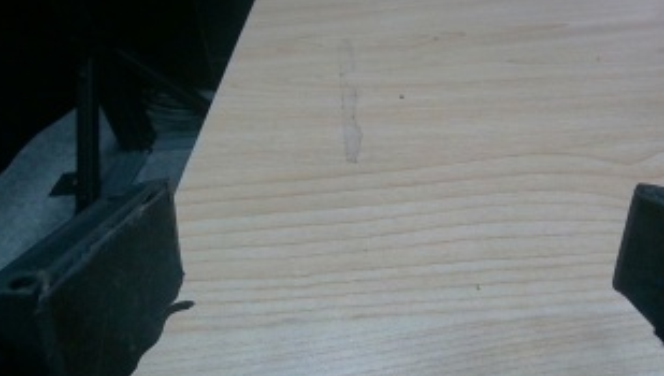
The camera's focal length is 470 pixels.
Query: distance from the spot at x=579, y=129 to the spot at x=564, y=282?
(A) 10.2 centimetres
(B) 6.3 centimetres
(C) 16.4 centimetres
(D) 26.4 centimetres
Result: A
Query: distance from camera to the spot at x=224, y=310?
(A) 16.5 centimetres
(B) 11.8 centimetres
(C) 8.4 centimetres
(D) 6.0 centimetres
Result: A
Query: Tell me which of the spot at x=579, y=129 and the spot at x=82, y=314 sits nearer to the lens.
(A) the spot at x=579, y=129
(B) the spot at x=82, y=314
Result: B
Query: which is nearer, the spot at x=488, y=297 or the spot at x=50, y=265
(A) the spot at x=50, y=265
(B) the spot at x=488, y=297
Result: A
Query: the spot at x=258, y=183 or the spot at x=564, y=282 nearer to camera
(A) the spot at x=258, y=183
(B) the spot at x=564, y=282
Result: B
